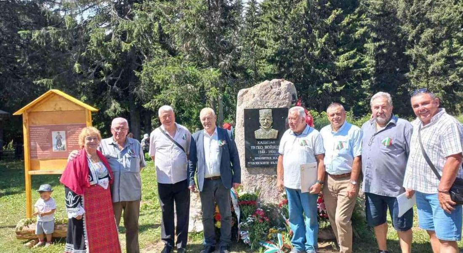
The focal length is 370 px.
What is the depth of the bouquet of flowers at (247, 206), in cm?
499.6
